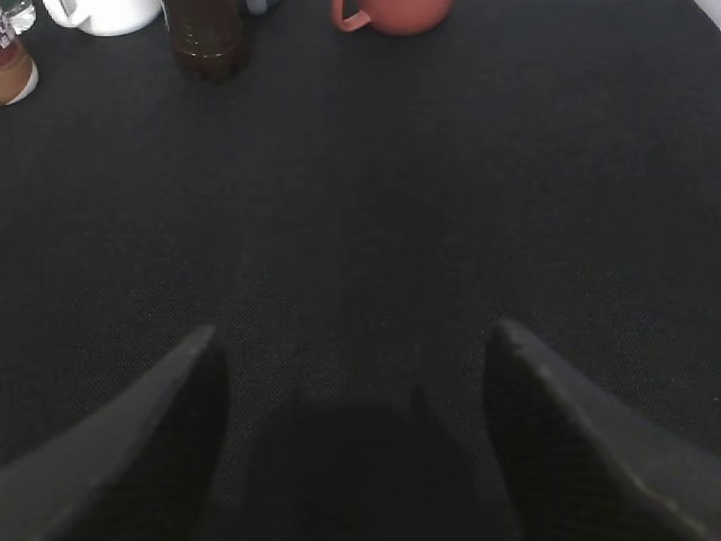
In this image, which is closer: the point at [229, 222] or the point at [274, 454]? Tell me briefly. The point at [274, 454] is closest.
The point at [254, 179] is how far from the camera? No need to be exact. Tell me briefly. It's about 31 cm away.
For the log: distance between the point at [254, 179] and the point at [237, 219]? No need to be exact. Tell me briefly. About 3 cm apart.
